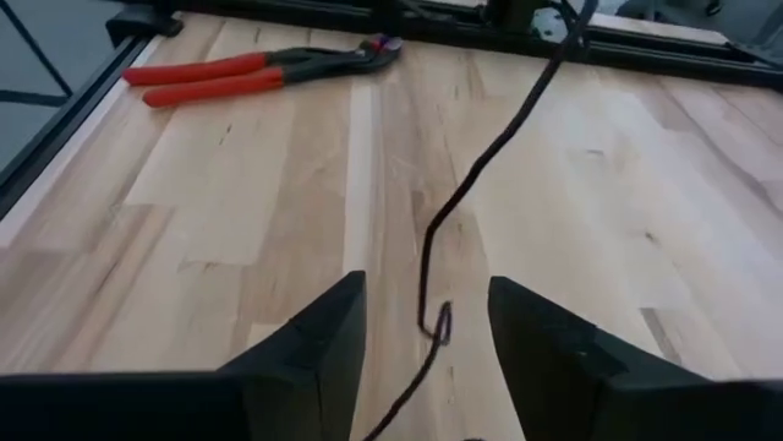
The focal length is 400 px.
Operator: What lateral correction lines the TCP up with the red pliers? I need it in mm.
Robot: 131 mm to the left
Operator: Quick check: fingertips to the red pliers, along the approach axis, how far? I need it in mm.
Robot: approx. 266 mm
Operator: Teleop question: on the wrist feed, do I drive up or down to aim at the red pliers?
Robot: up
